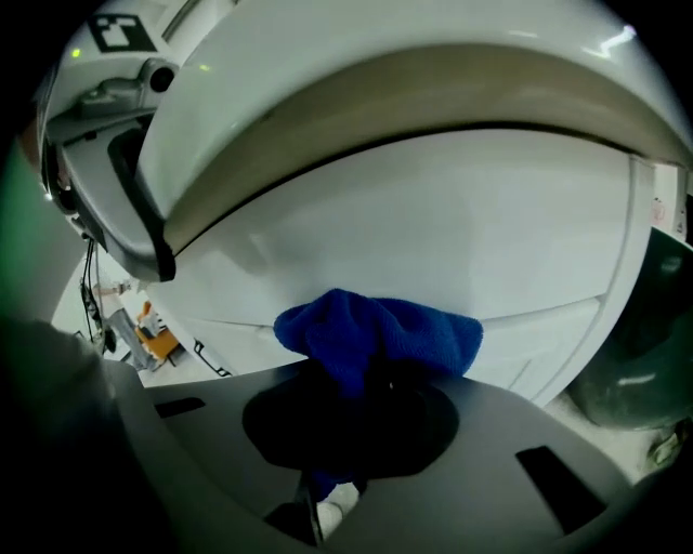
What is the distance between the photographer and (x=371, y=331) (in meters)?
0.09

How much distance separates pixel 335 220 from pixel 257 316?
0.419 feet

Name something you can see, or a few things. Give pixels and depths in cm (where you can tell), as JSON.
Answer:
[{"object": "blue cloth", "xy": [374, 330]}, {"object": "cabinet", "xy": [467, 238], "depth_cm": 6.6}]

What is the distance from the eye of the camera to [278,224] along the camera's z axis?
92 mm

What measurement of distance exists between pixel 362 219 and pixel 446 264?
0.05 metres

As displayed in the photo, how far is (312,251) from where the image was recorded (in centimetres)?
9.3

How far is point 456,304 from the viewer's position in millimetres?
82

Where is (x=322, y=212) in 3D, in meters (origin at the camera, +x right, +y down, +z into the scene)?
(-0.014, -0.032, 0.081)

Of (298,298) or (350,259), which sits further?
(298,298)

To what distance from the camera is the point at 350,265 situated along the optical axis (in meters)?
0.09

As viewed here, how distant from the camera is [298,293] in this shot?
114mm

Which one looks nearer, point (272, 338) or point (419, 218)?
point (419, 218)

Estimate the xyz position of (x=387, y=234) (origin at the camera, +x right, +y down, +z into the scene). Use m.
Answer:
(0.018, -0.020, 0.077)

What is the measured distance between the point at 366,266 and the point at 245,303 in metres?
0.13

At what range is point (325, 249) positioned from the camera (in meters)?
0.09

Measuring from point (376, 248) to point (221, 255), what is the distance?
13.6 cm

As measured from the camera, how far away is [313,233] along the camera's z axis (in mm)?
88

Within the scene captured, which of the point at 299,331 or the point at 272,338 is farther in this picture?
the point at 272,338
